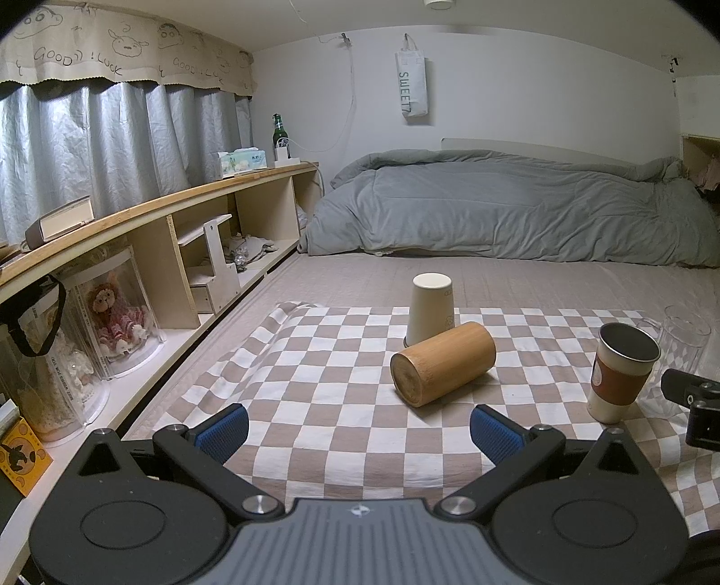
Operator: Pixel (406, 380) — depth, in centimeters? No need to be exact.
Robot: Approx. 39 centimeters.
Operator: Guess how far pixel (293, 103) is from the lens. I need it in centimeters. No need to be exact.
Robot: Approx. 129 centimeters.
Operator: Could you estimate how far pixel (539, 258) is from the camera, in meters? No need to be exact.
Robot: Approx. 1.05 meters.
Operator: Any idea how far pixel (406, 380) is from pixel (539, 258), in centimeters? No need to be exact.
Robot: Approx. 94 centimeters.
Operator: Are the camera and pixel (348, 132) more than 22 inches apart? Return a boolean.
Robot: True
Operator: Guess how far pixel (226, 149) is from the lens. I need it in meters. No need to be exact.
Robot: Approx. 1.17 meters.
